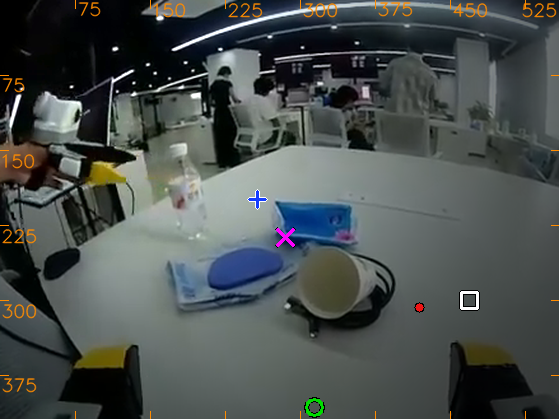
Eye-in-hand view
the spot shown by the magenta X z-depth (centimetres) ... 41.4
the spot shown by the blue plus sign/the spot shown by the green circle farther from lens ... spot shown by the blue plus sign
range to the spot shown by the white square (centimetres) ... 27.4
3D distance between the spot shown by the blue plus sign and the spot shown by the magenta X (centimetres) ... 26.2
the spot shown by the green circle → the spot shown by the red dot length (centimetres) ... 18.1
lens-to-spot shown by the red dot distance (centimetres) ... 28.1
